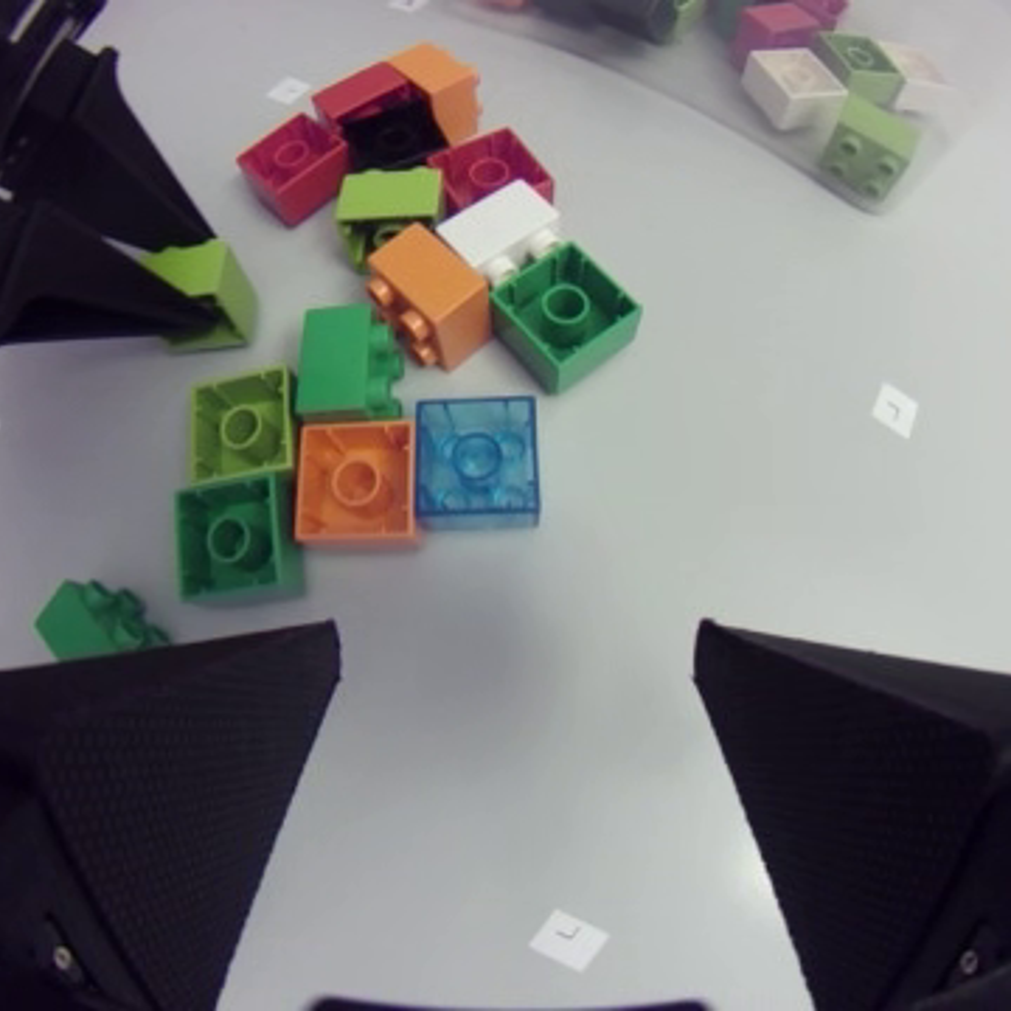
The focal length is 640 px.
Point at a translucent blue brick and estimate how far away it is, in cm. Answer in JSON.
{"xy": [478, 433], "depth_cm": 16.6}
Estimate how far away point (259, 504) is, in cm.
16.9
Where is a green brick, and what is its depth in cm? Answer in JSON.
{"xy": [346, 341], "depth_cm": 16.4}
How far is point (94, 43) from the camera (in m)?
0.27
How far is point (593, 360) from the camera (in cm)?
18.5
